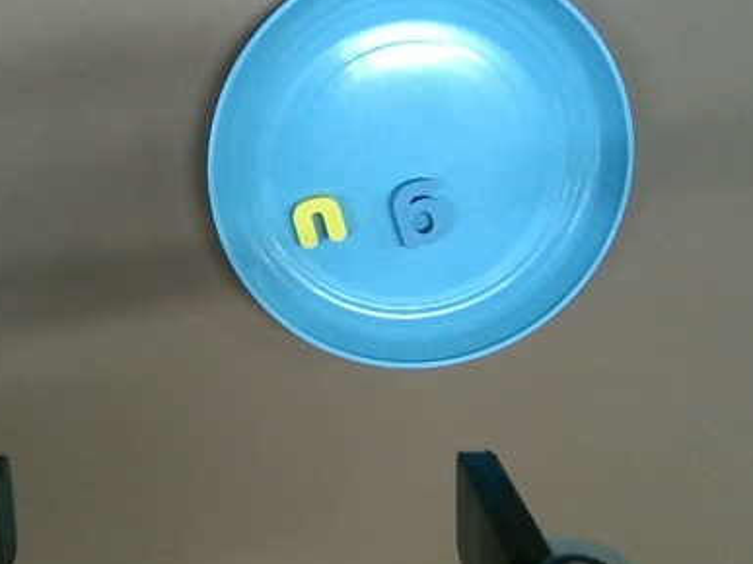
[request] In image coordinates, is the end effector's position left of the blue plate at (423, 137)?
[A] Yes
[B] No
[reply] A
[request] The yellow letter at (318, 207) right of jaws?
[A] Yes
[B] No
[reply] A
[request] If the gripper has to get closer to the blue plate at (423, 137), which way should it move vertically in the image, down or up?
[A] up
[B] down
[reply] A
